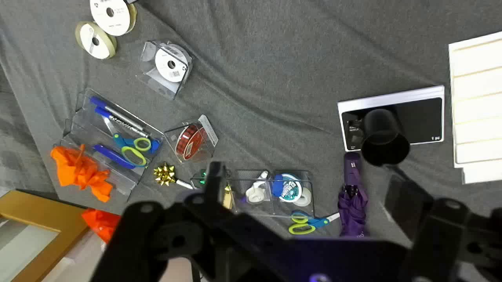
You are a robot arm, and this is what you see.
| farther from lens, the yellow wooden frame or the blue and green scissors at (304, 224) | The yellow wooden frame |
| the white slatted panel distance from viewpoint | 0.532 m |
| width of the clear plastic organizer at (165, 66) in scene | 0.120 m |
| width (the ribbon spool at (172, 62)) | 0.082 m |
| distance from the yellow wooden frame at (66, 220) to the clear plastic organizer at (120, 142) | 1.843 m |
